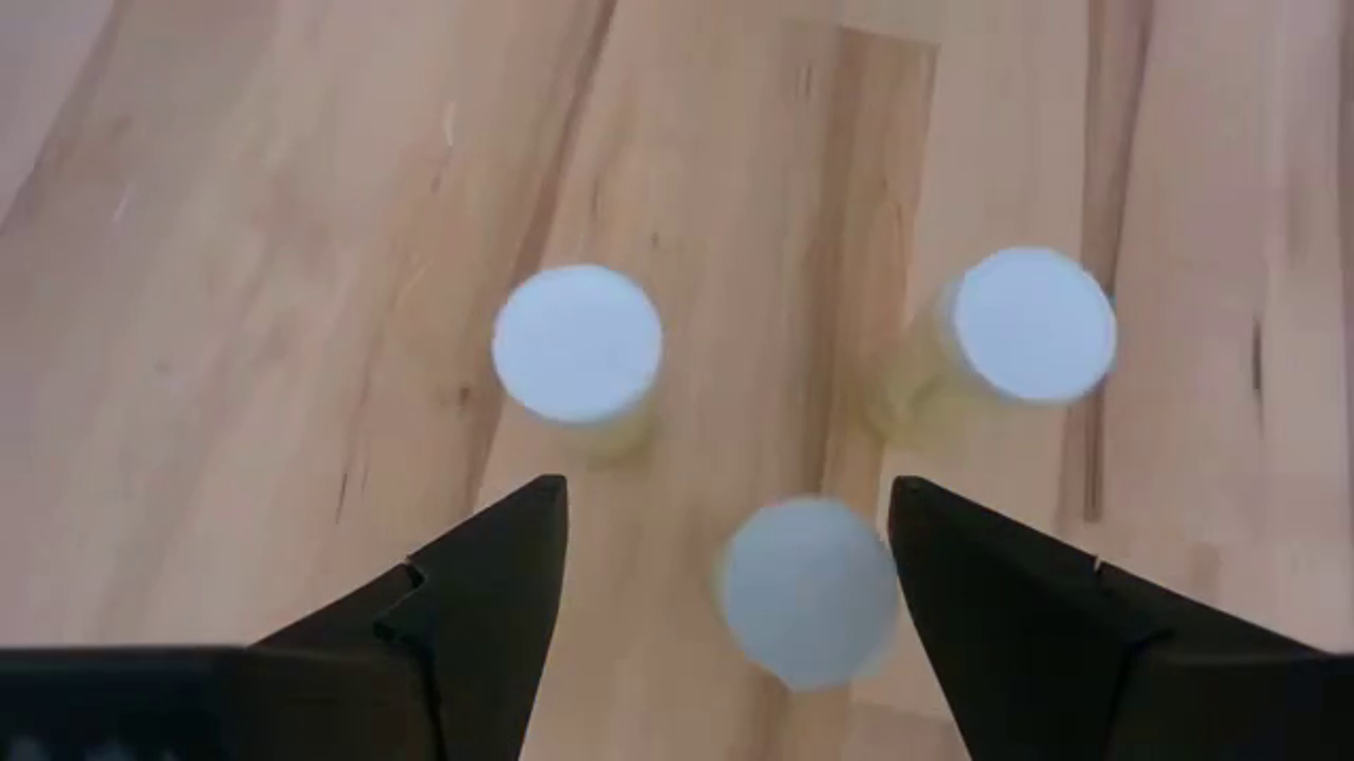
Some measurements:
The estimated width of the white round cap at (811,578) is 2.5 cm.
